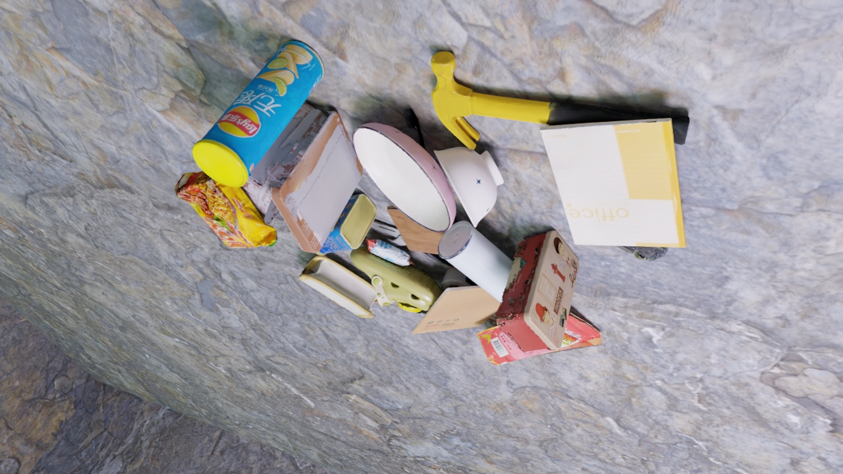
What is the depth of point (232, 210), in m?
0.793
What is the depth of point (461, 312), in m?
1.081
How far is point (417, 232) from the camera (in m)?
0.966
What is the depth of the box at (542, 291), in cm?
88.8
